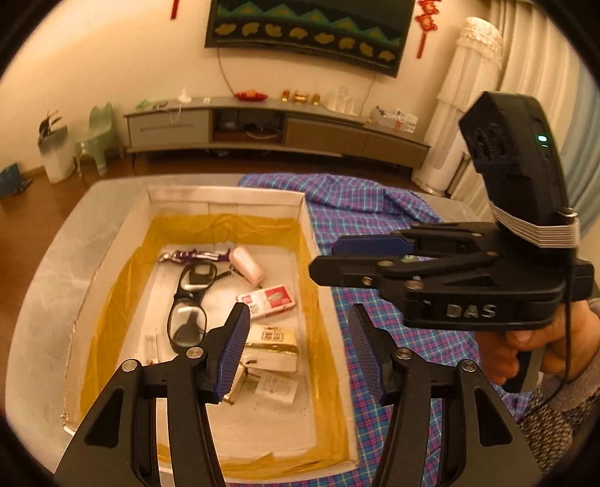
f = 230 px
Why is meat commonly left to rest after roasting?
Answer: Resting allows the juices to redistribute, so that less liquid is lost when the meat is carved.
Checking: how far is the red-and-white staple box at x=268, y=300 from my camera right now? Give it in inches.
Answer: About 11.6 inches.
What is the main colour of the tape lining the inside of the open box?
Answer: Yellowish brown
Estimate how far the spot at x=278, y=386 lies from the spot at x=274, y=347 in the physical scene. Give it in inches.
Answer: About 2.0 inches.
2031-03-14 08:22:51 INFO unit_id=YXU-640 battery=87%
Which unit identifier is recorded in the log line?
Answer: The recorded unit identifier is YXU-640.
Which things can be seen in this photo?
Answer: The photo shows an open box of small items including glasses, a checked cloth, black grippers, a hand, a long low cabinet, a potted plant and a small green chair.
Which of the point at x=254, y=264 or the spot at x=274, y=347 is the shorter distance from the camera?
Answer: The spot at x=274, y=347.
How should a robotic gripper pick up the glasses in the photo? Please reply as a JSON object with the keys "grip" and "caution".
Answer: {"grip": "Close gently on the frame, such as the bridge or a folded arm.", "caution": "Avoid pressing on or scratching the lenses, and do not bend the arms."}
